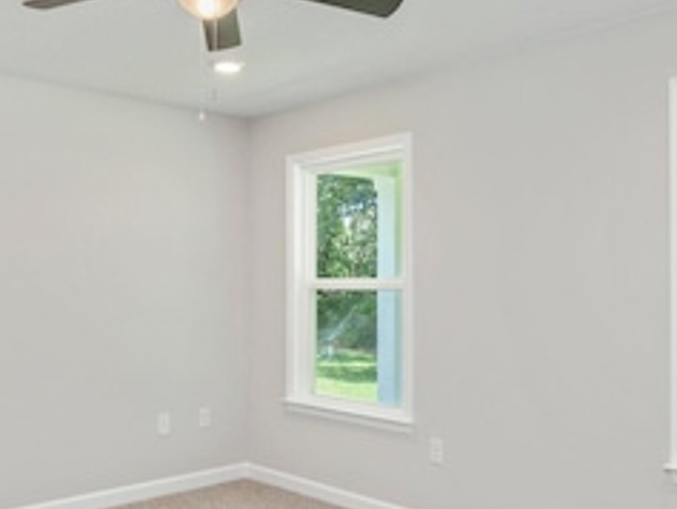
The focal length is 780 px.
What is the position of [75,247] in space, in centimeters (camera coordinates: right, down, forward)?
(-148, -3, 432)

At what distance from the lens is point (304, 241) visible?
496cm

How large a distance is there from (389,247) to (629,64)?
188cm

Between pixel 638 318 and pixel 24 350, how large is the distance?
3030 millimetres

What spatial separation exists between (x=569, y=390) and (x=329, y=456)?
5.32ft

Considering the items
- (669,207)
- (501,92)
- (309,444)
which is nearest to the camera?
(669,207)

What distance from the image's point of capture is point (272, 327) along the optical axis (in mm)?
4997

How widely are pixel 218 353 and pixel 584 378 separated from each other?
2.39m

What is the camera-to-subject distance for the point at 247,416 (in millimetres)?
5123

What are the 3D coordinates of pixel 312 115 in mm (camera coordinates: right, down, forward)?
(-171, -819, 4784)

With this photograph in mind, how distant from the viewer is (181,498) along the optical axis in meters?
4.55

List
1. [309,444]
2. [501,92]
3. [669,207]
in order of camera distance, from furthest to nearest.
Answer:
[309,444] → [501,92] → [669,207]

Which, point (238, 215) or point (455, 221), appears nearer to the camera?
point (455, 221)

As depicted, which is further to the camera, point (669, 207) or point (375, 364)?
point (375, 364)

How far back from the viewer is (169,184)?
478 centimetres

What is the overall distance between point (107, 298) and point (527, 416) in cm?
240

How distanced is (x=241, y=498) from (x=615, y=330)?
2392mm

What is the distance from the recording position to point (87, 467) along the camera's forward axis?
4.31m

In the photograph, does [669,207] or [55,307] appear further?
[55,307]

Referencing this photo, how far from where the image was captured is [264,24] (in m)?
3.35

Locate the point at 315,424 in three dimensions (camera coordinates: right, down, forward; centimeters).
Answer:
(-15, 104, 470)

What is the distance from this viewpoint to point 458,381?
397cm

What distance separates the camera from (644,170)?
3340 mm
